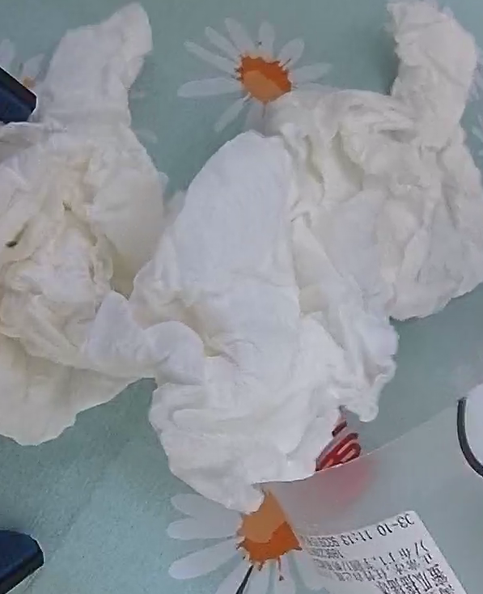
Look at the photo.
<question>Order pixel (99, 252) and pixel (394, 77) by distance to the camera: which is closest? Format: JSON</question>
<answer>{"value": "pixel (99, 252)"}</answer>
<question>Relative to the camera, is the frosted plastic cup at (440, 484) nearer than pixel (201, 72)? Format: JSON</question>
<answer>{"value": true}</answer>
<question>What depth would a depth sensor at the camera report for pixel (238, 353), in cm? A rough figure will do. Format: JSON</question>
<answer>{"value_cm": 8}</answer>
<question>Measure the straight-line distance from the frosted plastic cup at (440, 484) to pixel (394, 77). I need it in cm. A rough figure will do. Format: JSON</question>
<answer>{"value_cm": 15}</answer>
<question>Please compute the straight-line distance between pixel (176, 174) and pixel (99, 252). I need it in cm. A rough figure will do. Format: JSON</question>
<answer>{"value_cm": 4}</answer>
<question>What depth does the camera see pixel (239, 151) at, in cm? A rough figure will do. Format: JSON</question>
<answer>{"value_cm": 10}</answer>
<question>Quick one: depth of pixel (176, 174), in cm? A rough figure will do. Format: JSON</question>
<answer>{"value_cm": 13}</answer>
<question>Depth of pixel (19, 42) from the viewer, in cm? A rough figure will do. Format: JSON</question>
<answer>{"value_cm": 12}</answer>
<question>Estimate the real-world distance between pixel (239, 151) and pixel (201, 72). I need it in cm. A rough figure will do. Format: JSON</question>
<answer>{"value_cm": 6}</answer>
